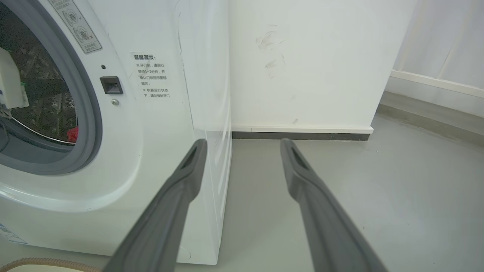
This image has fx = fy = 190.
### Estimate the offset from the camera to the printed notice in cm, expressed along x right, y forward, z up.
(-9.5, 19.6, 6.5)

